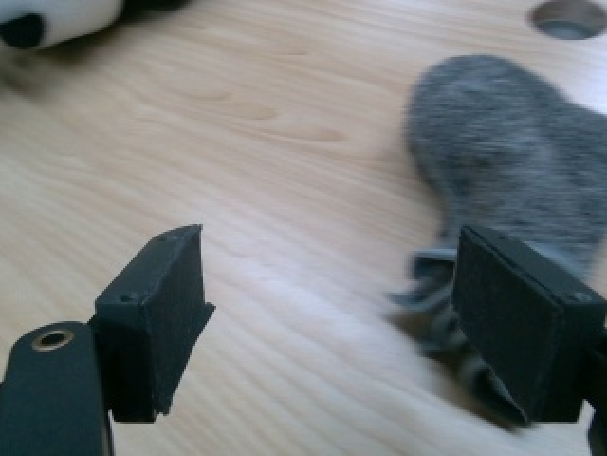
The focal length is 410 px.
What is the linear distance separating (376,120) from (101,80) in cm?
21.9

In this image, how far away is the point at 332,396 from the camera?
170 mm

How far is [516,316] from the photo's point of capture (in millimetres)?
77

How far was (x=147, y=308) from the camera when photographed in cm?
6.7

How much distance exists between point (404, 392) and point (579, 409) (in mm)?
103

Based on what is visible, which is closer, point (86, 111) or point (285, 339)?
point (285, 339)

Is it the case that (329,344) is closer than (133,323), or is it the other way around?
(133,323)

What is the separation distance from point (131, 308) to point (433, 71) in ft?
0.594

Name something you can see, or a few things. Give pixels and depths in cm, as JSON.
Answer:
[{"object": "sock", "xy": [522, 143], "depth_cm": 16.5}]

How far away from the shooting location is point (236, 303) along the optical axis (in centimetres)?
19.9

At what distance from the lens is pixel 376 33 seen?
301 mm

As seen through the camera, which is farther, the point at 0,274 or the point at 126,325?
the point at 0,274

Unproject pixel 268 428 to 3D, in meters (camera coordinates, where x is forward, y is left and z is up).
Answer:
(0.167, 0.014, -0.081)

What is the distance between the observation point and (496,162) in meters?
0.167

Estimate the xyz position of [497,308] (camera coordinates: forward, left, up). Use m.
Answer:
(0.083, -0.039, -0.016)

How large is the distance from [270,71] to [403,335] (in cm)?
20.7

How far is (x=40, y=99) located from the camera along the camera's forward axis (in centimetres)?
31.6

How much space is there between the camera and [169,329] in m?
0.078
